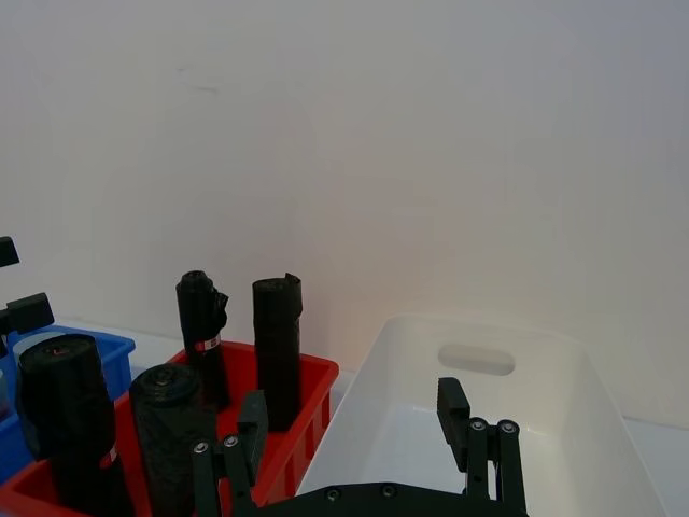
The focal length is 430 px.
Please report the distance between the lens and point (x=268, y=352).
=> Roughly 41.8 cm.
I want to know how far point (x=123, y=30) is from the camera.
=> About 50.7 cm from the camera.
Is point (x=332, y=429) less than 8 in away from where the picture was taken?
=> no
